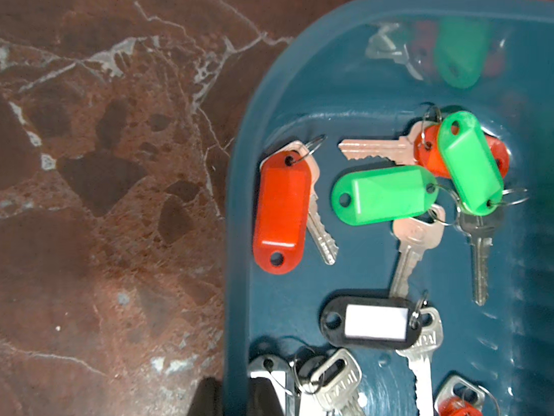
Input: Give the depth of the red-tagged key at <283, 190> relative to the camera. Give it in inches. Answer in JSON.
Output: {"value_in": 5.5}
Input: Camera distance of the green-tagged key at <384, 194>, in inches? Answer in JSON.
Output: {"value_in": 5.8}
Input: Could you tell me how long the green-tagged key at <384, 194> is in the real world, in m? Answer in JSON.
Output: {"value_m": 0.049}
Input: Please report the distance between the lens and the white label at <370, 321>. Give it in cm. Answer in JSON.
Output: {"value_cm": 15.2}
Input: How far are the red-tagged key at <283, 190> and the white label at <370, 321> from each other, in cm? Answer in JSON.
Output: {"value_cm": 6.9}
